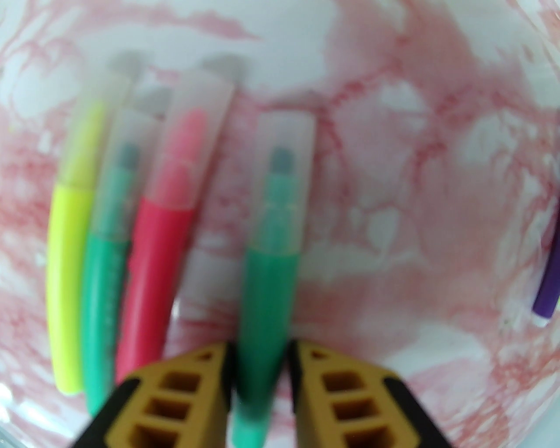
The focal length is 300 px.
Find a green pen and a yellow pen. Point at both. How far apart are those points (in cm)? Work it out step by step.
Green pen: pixel (286, 133), depth ≈ 7.9 cm
Yellow pen: pixel (103, 95), depth ≈ 7.7 cm
Offset across the image ≈ 5.9 cm
Depth offset = 7.9 − 7.7 = 0.2 cm
Total distance = √(offset across the image² + depth offset²) = √(5.9² + 0.2²) = 5.9 cm
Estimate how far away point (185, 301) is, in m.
0.089
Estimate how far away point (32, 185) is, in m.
0.082
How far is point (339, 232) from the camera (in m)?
0.086
